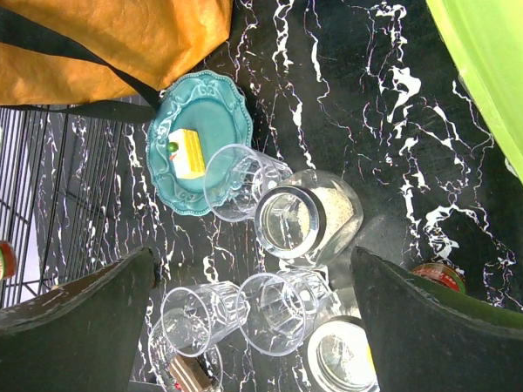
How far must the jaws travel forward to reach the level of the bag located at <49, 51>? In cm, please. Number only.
28.4
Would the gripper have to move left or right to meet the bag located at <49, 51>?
left
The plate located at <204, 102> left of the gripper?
Yes
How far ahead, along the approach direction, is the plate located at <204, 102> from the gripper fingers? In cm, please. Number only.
35.8
